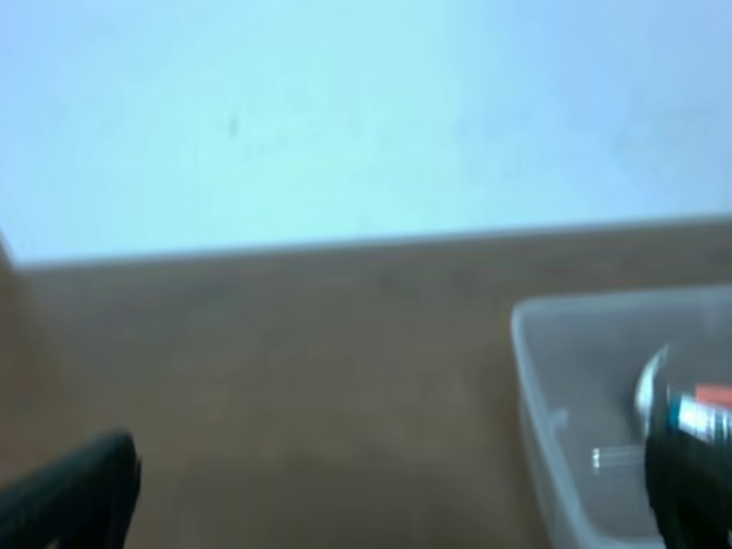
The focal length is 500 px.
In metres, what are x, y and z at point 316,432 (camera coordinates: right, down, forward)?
(-0.039, 0.127, 0.402)

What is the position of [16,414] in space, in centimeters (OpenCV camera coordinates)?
(-30.8, 12.4, 46.2)

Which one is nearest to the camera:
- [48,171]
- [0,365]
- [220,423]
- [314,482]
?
[314,482]

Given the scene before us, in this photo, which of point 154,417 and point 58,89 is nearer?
point 154,417

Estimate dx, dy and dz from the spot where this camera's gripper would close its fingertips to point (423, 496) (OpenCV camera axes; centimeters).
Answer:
(3.3, 12.0, 24.4)

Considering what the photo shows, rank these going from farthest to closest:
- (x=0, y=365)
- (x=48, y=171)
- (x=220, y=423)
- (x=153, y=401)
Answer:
(x=48, y=171) → (x=0, y=365) → (x=153, y=401) → (x=220, y=423)

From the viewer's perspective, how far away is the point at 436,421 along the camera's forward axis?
1.297ft

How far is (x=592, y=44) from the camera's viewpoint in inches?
20.65

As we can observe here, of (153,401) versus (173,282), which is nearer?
(153,401)

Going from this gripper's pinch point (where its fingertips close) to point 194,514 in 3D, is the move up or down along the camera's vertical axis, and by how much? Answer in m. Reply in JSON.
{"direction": "down", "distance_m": 0.132}

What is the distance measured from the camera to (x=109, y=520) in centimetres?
8.8

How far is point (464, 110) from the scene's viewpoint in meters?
0.573

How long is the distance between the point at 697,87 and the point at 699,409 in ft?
1.332

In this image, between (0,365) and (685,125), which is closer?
(0,365)

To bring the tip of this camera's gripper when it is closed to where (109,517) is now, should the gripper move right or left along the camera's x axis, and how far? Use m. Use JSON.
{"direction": "left", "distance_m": 0.051}

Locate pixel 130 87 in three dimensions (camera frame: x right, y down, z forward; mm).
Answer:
(-268, -214, 587)

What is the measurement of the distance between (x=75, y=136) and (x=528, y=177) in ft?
1.820

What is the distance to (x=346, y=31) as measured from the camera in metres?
0.538

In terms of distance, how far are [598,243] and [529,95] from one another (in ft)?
0.677

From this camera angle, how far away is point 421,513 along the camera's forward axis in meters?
0.329

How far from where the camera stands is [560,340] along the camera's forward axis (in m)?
0.362

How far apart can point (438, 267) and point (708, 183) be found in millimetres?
370

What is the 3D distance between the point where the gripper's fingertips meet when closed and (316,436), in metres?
0.320

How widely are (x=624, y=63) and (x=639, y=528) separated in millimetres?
479

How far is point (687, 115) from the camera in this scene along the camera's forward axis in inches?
21.95

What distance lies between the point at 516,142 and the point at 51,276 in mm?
629

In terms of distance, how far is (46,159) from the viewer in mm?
640
